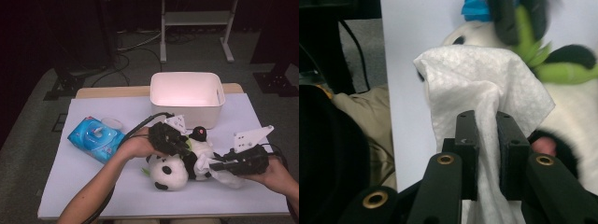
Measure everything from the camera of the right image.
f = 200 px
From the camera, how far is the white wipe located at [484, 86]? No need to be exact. About 0.11 meters
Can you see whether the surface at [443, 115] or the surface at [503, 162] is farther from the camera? The surface at [443, 115]
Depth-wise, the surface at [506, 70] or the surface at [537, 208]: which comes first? The surface at [537, 208]
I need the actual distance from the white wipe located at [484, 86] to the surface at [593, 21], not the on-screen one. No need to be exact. About 0.38 meters
